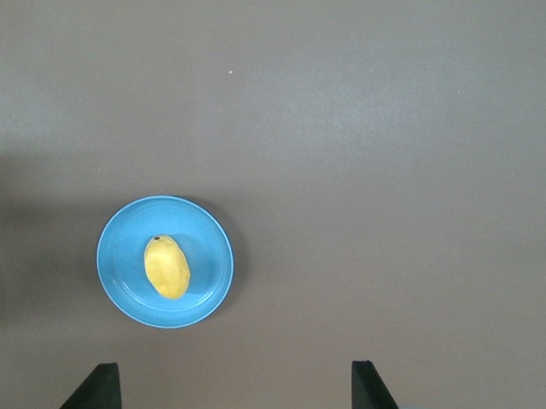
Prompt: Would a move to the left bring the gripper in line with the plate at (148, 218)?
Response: yes

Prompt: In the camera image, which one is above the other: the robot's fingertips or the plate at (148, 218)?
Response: the plate at (148, 218)

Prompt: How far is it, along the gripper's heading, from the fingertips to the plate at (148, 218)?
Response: 407 millimeters

